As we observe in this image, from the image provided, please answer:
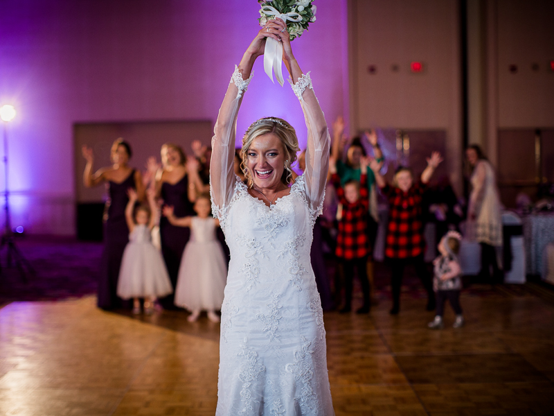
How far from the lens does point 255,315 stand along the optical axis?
1.81 m

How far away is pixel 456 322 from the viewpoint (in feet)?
14.9

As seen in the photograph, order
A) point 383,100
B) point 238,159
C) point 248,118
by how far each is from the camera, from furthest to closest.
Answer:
point 248,118 → point 383,100 → point 238,159

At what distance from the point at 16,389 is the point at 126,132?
908 cm

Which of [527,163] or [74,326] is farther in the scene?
[527,163]

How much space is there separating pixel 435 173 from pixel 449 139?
2.12ft

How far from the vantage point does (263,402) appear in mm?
1814

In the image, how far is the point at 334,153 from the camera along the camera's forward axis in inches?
207

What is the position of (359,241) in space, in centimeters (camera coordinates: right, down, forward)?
(78, 32, 499)

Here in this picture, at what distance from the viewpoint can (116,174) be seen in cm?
532

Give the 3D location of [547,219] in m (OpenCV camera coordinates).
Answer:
(3.29, 0.14, 6.43)

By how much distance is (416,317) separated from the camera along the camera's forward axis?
484 cm

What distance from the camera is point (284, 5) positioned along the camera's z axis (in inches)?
69.8

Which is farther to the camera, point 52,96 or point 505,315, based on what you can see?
point 52,96

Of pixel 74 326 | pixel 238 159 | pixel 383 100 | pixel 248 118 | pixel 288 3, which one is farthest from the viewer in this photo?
pixel 248 118

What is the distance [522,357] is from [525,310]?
1427 mm

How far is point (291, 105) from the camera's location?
36.5 feet

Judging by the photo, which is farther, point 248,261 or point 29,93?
point 29,93

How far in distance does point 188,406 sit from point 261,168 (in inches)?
68.6

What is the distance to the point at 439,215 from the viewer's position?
720cm

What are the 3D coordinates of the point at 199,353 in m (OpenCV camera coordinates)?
(-0.57, 1.08, 3.88)

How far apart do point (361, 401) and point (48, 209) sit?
34.1ft

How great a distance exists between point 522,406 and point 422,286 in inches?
131
